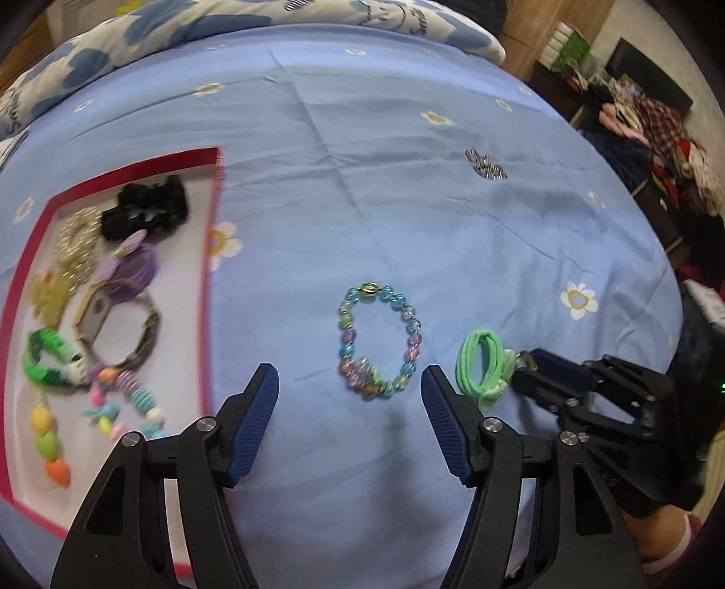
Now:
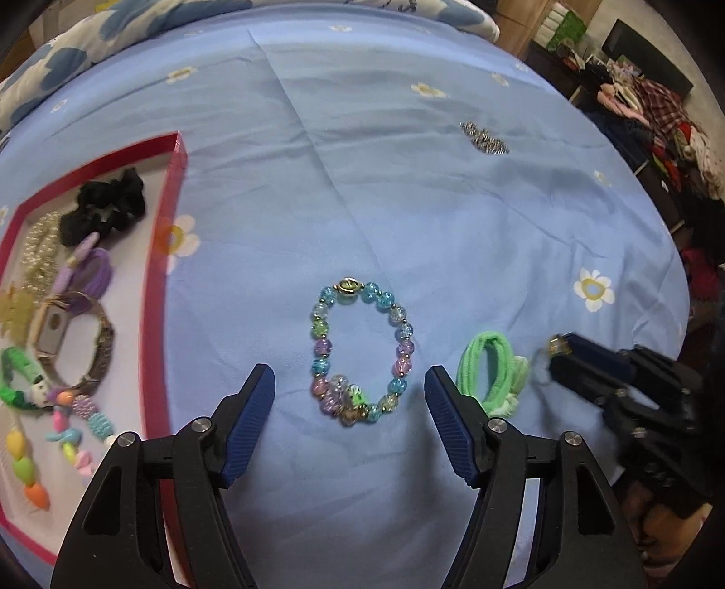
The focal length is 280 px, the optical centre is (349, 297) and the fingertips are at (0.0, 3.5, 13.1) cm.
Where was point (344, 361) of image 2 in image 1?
[366, 346]
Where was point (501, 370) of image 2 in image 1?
[492, 360]
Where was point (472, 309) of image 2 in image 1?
[472, 310]
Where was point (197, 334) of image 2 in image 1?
[240, 322]
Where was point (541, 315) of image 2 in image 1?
[529, 319]
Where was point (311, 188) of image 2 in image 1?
[336, 206]
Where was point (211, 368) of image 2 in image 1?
[253, 351]
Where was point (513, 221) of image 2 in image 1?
[507, 240]
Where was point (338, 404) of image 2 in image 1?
[360, 381]
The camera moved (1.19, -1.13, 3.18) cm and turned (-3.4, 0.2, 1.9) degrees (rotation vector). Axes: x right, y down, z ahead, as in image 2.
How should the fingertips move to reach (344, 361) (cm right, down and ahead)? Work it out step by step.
Match in image 1: (366, 346)
Lens distortion: small
With the camera's turn undone = (366, 346) rotated by (3.4, -0.2, -1.9) degrees = (366, 328)
Parallax in y = 328 - 361 = -33 px
Pixels from centre = 328 - 297 = 31 px
Depth = (focal length * move down - pixels from centre * move ahead) / parallax = (280 * (-1.13) - 31 * 3.18) / (-33) = (-316.4 - 98.58) / (-33) = -414.98 / (-33) = 12.6 cm
Right of the camera = (x - centre x) * depth / focal length = (344 - 349) * 12.6 / 280 = -0.2 cm
Down from the camera = (y - centre y) * depth / focal length = (361 - 297) * 12.6 / 280 = 2.9 cm
From the fingertips = (right, down, depth) - fingertips = (-0.2, 2.9, 12.6) - (0.0, 3.5, 13.1) = (-0.2, -0.6, -0.5) cm
Between the fingers? yes
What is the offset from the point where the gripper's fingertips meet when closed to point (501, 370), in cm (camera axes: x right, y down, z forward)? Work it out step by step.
Match in image 1: (492, 360)
Lens distortion: too large to triangulate
Depth by eye ~ 12.8 cm
Right of the camera ~ 8.0 cm
Down from the camera ~ 3.8 cm
From the fingertips = (right, down, depth) - fingertips = (8.0, 3.8, 12.8) - (0.0, 3.5, 13.1) = (8.0, 0.3, -0.3) cm
Between the fingers? no
